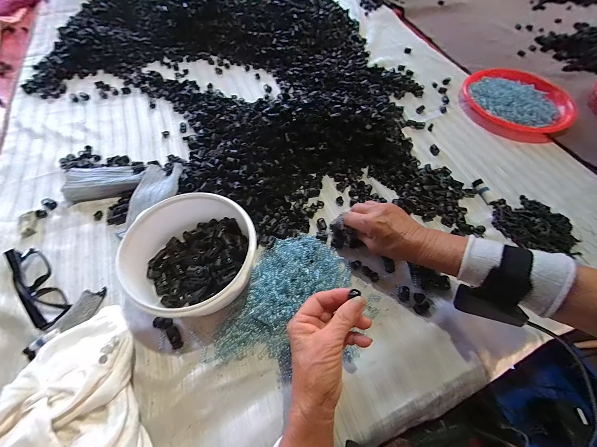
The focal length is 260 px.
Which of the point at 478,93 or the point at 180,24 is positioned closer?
the point at 478,93

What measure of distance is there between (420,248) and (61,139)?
0.677 metres

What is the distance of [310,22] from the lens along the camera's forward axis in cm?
65.6

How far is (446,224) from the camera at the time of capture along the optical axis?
0.409 meters

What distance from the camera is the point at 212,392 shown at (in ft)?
0.982

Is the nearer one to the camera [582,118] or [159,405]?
[159,405]

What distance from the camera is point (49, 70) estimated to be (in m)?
0.599

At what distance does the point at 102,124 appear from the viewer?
1.745ft

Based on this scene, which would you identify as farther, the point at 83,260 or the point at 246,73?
the point at 246,73

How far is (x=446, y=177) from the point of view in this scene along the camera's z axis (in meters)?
0.451

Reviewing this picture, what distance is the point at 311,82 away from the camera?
1.925 feet

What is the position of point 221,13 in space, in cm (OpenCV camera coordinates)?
(-19.8, -53.8, 65.2)

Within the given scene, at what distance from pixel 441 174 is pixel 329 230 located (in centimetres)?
23.1

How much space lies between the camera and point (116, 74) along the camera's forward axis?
61.5 centimetres

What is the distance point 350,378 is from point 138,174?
44.5cm

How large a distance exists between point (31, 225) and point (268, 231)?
14.69 inches

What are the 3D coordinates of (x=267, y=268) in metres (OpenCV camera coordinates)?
(-0.045, 0.065, 0.365)

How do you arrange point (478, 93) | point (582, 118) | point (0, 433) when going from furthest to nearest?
point (478, 93) → point (582, 118) → point (0, 433)

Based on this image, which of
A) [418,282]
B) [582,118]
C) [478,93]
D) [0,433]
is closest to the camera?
[0,433]

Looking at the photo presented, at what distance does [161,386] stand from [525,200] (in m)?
0.585

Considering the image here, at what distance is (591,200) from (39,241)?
33.30 inches

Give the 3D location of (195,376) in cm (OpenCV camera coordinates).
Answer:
(-12.4, 18.4, 30.7)

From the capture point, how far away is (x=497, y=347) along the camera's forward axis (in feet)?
1.036
